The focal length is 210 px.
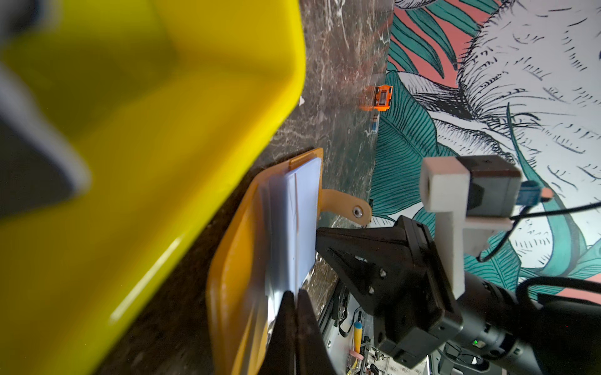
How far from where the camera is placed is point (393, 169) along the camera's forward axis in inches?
25.09

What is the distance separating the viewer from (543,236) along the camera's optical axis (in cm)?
51.4

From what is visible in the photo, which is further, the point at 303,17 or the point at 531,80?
the point at 531,80

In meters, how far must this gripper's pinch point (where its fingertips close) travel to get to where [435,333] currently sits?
0.111

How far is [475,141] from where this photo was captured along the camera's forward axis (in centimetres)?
53.1

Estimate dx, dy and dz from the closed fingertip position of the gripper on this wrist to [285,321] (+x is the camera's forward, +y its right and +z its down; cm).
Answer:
(-2.0, -0.2, -0.5)

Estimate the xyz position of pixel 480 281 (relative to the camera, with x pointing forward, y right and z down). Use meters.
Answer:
(0.172, 0.152, 0.077)

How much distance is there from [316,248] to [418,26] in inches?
24.42

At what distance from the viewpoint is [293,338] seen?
0.067m

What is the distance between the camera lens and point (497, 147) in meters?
0.515

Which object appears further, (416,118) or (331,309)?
(416,118)

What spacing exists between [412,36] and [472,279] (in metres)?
0.590

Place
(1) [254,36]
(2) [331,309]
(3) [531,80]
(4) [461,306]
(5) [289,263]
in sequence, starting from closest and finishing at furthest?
(1) [254,36] → (5) [289,263] → (4) [461,306] → (2) [331,309] → (3) [531,80]

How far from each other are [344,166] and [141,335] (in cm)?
25.9

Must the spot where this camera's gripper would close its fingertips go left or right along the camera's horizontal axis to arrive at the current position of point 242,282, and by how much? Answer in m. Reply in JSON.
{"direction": "left", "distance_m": 0.022}

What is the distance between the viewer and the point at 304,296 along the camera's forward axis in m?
0.088

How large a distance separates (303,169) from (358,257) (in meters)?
0.113

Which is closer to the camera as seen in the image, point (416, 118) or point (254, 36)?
point (254, 36)

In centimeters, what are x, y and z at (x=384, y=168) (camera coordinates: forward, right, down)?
(64.8, 27.8, -3.5)

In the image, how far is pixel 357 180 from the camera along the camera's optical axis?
0.400m

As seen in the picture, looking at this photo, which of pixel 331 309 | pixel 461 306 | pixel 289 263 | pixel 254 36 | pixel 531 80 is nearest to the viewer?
pixel 254 36

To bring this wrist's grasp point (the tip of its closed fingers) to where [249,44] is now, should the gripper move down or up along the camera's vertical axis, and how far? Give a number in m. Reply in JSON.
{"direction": "up", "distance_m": 0.084}

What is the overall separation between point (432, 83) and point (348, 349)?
742mm

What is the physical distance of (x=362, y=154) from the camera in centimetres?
39.3

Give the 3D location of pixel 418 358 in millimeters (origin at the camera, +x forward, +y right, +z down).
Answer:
(151, 89, 119)

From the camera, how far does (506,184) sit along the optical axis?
0.396 feet

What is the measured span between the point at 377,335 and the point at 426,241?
0.277 ft
